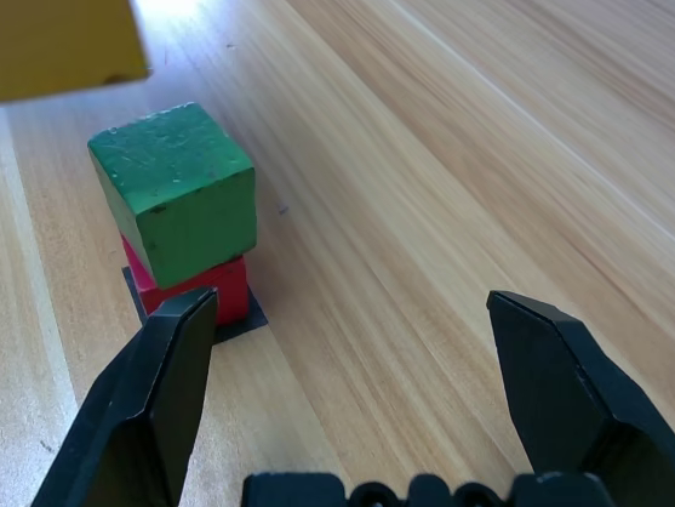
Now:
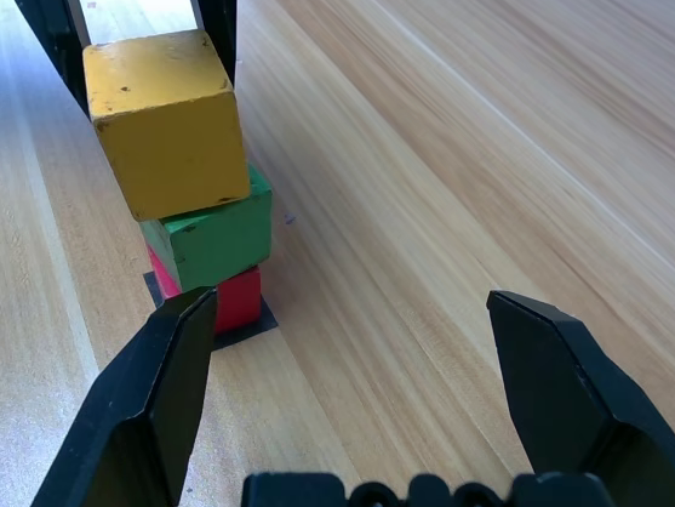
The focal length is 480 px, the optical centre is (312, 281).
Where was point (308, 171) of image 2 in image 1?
[303, 159]
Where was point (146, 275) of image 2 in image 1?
[124, 269]
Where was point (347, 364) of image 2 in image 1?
[343, 365]
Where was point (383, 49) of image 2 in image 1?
[384, 34]
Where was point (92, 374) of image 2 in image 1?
[61, 376]
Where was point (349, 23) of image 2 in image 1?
[348, 8]
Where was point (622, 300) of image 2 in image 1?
[645, 294]
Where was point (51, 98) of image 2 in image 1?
hidden
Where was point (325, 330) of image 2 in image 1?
[319, 328]
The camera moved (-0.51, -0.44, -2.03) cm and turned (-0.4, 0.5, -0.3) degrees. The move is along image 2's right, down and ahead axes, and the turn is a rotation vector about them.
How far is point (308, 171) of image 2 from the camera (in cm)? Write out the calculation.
Same point in image 1: (303, 159)
Lens distortion: small
With the camera's turn undone = (303, 159) rotated by (0.4, -0.5, 0.3) degrees = (299, 155)
Disparity in y = 155 - 171 = -16 px
Pixels from centre = 155 - 281 = -126 px
Depth = (focal length · move down - pixels from centre · move ahead) / disparity = (480 · (-0.44) - (-126) · (-2.03)) / (-16) = (-211.2 - 255.78) / (-16) = -466.98 / (-16) = 29.2 cm
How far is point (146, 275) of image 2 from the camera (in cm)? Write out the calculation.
Same point in image 1: (124, 269)
Lens distortion: small
With the camera's turn undone = (124, 269) rotated by (0.4, -0.5, 0.3) degrees = (119, 265)
Disparity in x = 119 - 146 = -27 px
Pixels from centre = 119 - 312 = -193 px
Depth = (focal length · move right - pixels from centre · move ahead) / disparity = (480 · (-0.51) - (-193) · (-2.03)) / (-27) = (-244.8 - 391.79) / (-27) = -636.59 / (-27) = 23.6 cm
